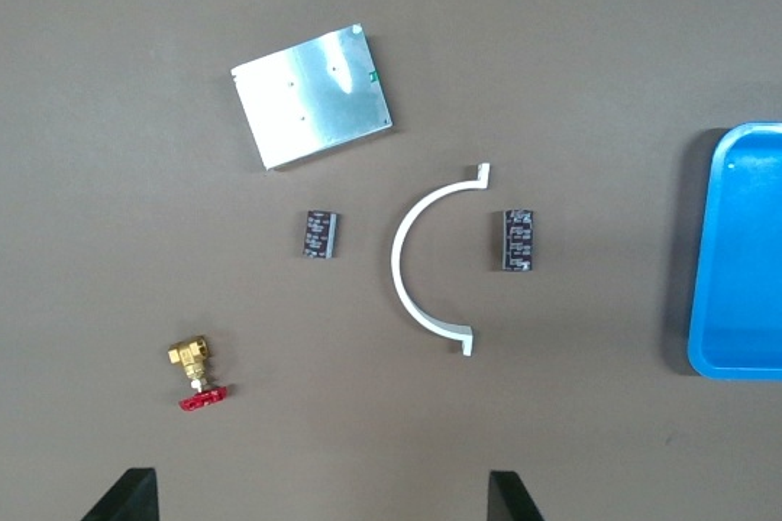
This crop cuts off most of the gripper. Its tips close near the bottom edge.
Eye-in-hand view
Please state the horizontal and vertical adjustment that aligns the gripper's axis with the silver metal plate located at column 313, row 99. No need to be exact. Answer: To center the silver metal plate located at column 313, row 99 on the tool axis, the gripper moves 0.03 m to the left and 0.21 m up.
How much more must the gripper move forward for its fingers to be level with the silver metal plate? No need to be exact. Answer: Around 0.39 m forward.
